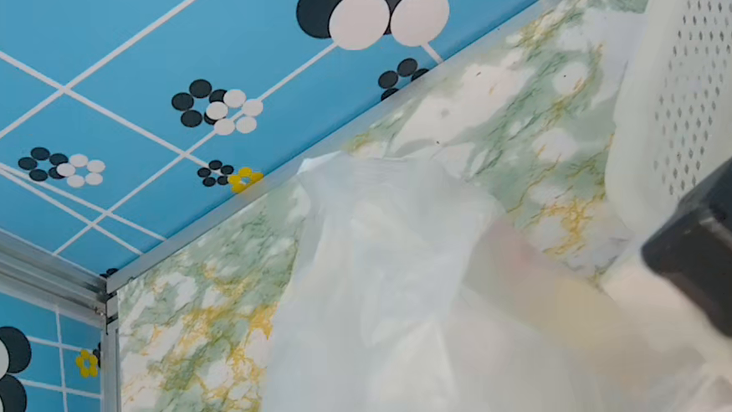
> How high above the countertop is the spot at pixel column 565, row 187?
~0.0 centimeters.
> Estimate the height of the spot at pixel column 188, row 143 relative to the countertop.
~6.7 centimeters.
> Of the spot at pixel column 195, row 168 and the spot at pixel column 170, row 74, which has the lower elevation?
The spot at pixel column 195, row 168.
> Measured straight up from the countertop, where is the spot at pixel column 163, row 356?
~0.0 centimeters.
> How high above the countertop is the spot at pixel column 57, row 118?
~17.1 centimeters.
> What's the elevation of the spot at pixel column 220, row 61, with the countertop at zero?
~11.8 centimeters.
